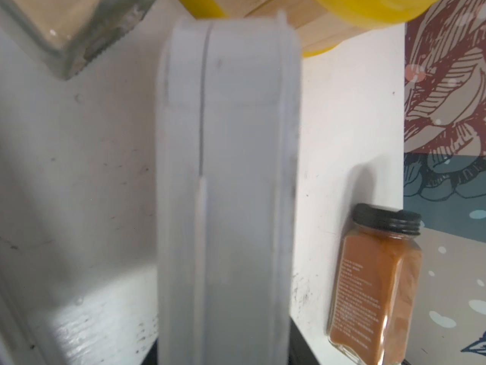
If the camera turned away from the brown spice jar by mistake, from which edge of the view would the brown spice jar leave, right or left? right
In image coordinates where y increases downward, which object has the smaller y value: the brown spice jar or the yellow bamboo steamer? the yellow bamboo steamer
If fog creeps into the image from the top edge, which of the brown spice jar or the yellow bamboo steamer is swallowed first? the yellow bamboo steamer
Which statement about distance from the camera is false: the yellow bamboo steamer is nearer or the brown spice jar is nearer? the brown spice jar is nearer
